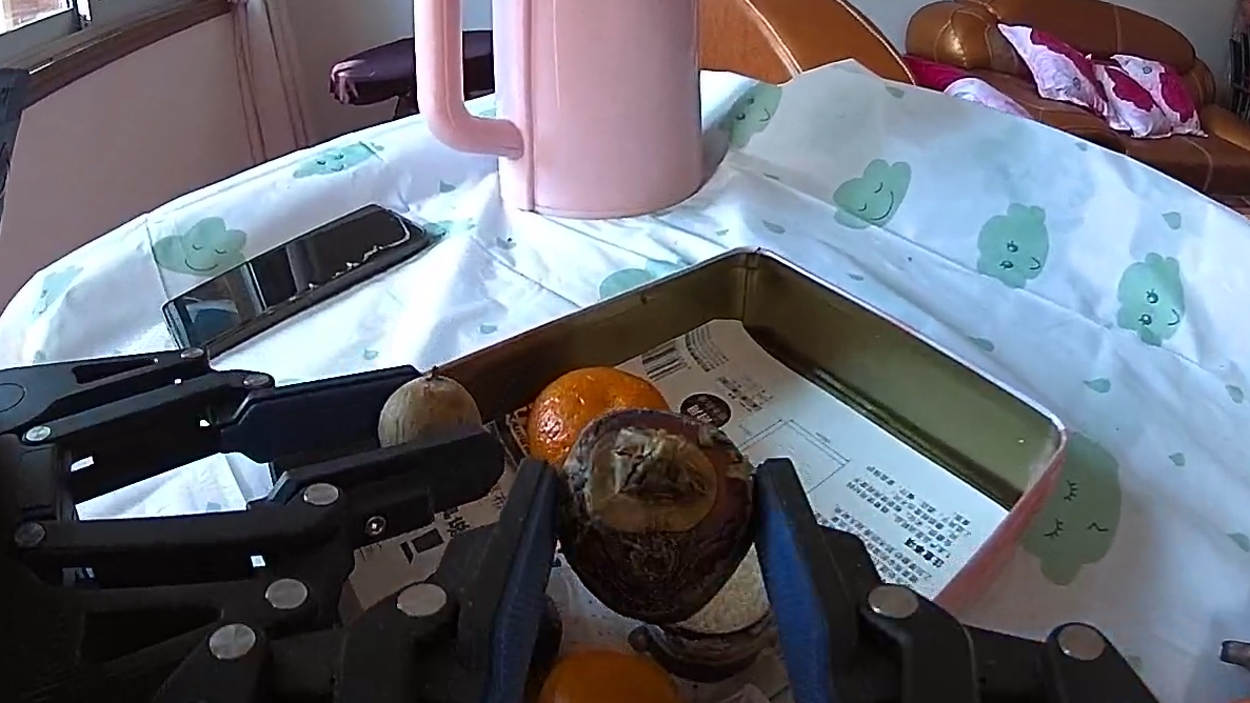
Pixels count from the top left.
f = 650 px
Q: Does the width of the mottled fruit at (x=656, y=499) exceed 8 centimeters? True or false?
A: false
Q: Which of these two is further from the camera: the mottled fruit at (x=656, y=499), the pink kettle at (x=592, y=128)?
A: the pink kettle
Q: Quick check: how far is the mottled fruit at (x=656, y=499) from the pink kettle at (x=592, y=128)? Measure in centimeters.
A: 29.6 centimeters
